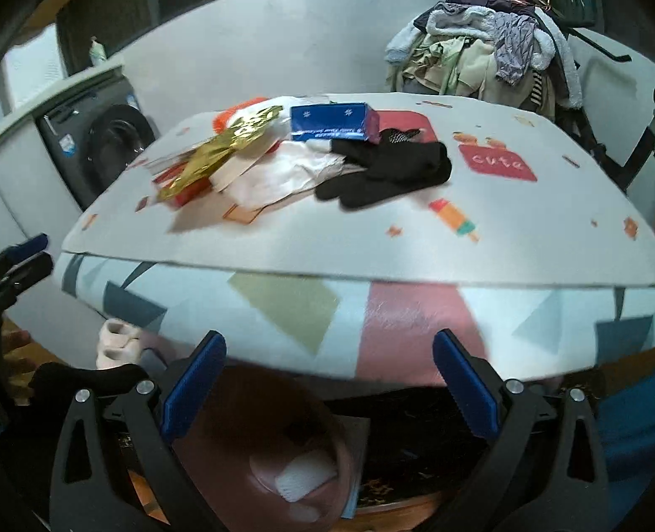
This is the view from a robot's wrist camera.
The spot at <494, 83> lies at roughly 19.1 inches from the camera.
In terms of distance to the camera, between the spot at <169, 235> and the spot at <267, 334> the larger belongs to the spot at <169, 235>.
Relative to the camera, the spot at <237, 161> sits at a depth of 8.4 inches.
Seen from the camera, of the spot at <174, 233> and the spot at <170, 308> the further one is the spot at <174, 233>.
